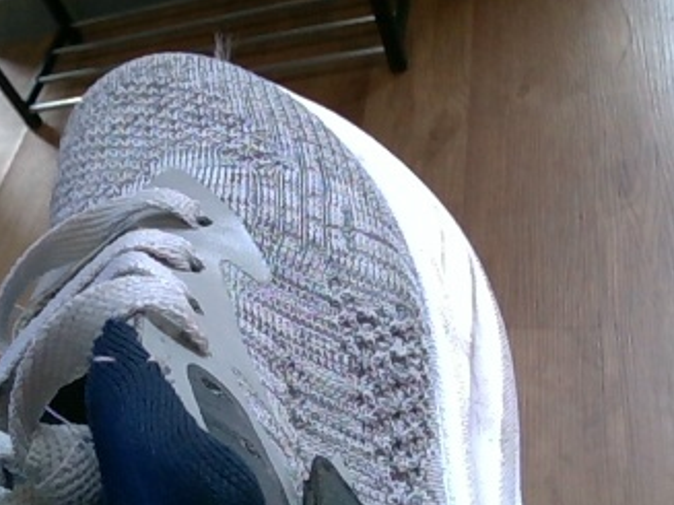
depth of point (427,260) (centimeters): 15.3
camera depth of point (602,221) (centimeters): 74.7
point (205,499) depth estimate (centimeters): 6.9
